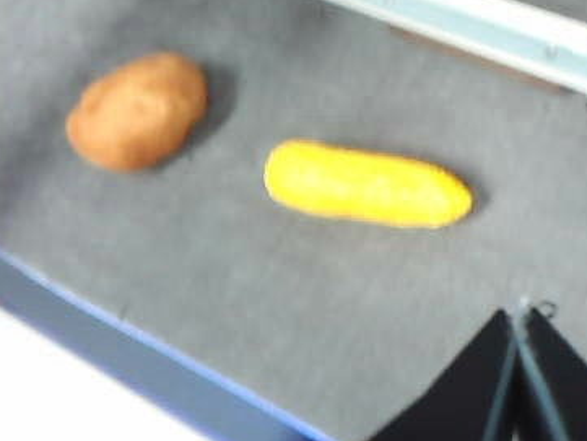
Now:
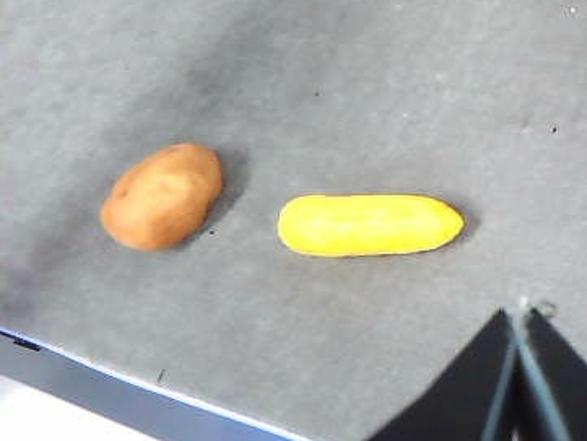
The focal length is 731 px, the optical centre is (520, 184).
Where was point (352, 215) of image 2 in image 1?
[349, 176]
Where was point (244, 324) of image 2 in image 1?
[218, 271]
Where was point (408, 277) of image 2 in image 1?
[404, 250]
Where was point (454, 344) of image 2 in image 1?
[446, 335]
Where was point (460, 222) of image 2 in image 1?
[469, 200]
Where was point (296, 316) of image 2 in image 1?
[276, 272]
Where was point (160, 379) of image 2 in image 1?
[121, 315]
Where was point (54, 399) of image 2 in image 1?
[5, 319]
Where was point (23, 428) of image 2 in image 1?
out of view
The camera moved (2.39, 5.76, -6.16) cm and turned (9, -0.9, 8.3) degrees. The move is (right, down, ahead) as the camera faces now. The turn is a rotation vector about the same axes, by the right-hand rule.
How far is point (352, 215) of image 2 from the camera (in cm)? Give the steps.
In image 1: (349, 176)
Lens distortion: small
Without the rotation = (349, 176) rotated by (-9, 0.9, -8.3) degrees = (368, 315)
Parallax in y = 315 - 215 = 100 px
Pixels from centre = 315 - 184 = 131 px
Depth = (focal length * move down - pixels from centre * move ahead) / parallax = (731 * 5.76 - 131 * (-6.16)) / 100 = (4210.56 - (-806.96)) / 100 = 5017.52 / 100 = 50.2 cm
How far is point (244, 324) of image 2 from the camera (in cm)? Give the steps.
In image 1: (218, 271)
Lens distortion: small
Without the rotation = (218, 271) rotated by (-9, 0.9, -8.3) degrees = (245, 433)
Parallax in y = 433 - 324 = 109 px
Pixels from centre = 433 - 184 = 249 px
Depth = (focal length * move down - pixels from centre * move ahead) / parallax = (731 * 5.76 - 249 * (-6.16)) / 109 = (4210.56 - (-1533.84)) / 109 = 5744.4 / 109 = 52.7 cm
